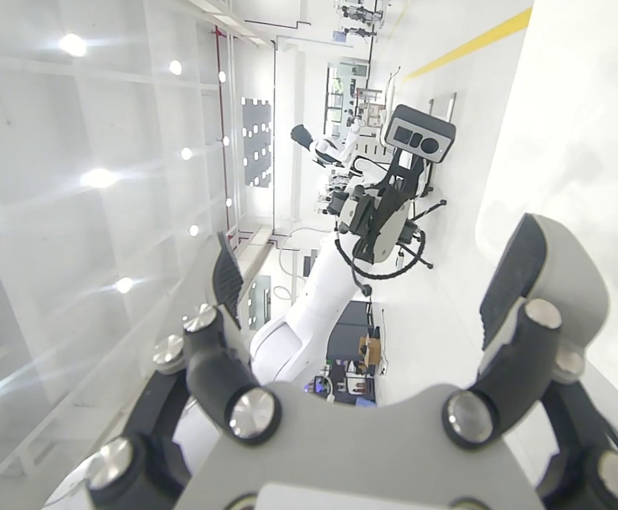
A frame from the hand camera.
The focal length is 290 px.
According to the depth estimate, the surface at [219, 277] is 106mm from the camera.
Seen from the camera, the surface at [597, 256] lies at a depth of 247mm.
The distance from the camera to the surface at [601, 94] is 234mm.
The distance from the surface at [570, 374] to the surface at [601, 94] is 371mm.
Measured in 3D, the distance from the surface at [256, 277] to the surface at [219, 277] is 8052mm.
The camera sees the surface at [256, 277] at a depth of 8046mm.
